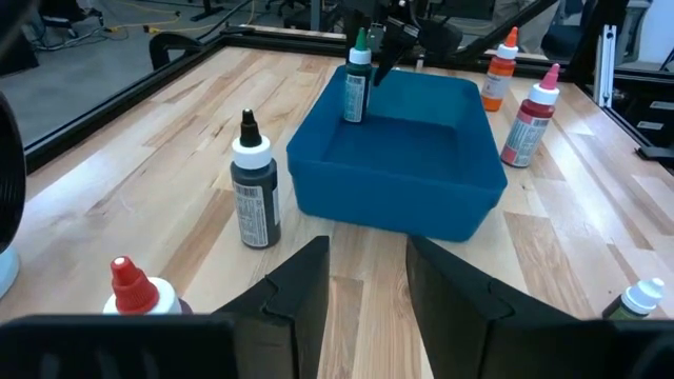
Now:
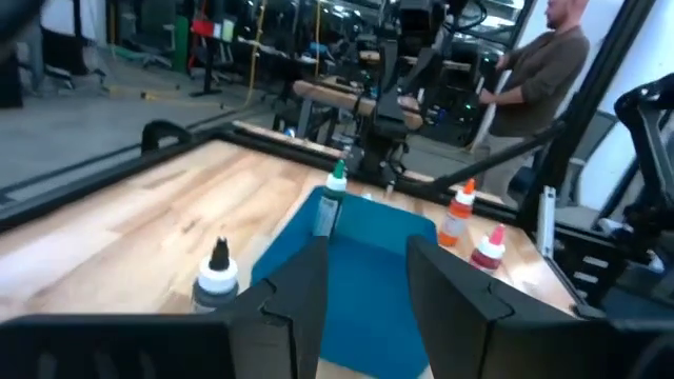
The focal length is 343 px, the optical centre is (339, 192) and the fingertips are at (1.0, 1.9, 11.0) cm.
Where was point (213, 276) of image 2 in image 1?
[246, 151]
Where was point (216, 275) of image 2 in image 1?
[249, 150]
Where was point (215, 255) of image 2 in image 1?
[243, 129]
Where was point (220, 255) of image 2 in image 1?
[248, 127]
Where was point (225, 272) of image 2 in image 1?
[258, 146]
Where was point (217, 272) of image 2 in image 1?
[250, 147]
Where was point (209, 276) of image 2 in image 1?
[242, 151]
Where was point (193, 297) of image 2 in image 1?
[233, 183]
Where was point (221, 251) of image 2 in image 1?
[249, 123]
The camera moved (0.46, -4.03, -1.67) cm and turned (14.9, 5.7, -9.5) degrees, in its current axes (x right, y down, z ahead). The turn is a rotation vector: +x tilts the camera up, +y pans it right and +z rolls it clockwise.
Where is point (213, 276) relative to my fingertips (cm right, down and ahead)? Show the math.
In image 1: (246, 151)
Lens distortion: small
With the camera's turn undone = (246, 151) rotated by (-14.9, -5.7, 9.5) degrees = (209, 222)
Parallax in y = 222 - 276 = -54 px
Pixels from centre = 222 - 192 = 30 px
Depth = (focal length · move down - pixels from centre · move ahead) / parallax = (343 · (-4.03) - 30 · (-1.67)) / (-54) = (-1382.29 - (-50.1)) / (-54) = -1332.19 / (-54) = 24.7 cm
Right of the camera = (x - centre x) · depth / focal length = (213 - 339) · 24.7 / 343 = -9.1 cm
Down from the camera = (y - centre y) · depth / focal length = (276 - 192) · 24.7 / 343 = 6.0 cm
Offset = (right, down, depth) - fingertips = (-9.1, 6.0, 24.7) - (1.0, 1.9, 11.0) = (-10.1, 4.1, 13.7) cm
Between the fingers? no
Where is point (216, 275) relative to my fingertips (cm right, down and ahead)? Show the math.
In image 1: (249, 150)
Lens distortion: small
With the camera's turn undone = (249, 150) rotated by (-14.9, -5.7, 9.5) degrees = (213, 222)
Parallax in y = 222 - 275 = -53 px
Pixels from centre = 222 - 192 = 30 px
Depth = (focal length · move down - pixels from centre · move ahead) / parallax = (343 · (-4.03) - 30 · (-1.67)) / (-53) = (-1382.29 - (-50.1)) / (-53) = -1332.19 / (-53) = 25.1 cm
Right of the camera = (x - centre x) · depth / focal length = (216 - 339) · 25.1 / 343 = -9.0 cm
Down from the camera = (y - centre y) · depth / focal length = (275 - 192) · 25.1 / 343 = 6.1 cm
Offset = (right, down, depth) - fingertips = (-9.0, 6.1, 25.1) - (1.0, 1.9, 11.0) = (-10.0, 4.2, 14.1) cm
Between the fingers? no
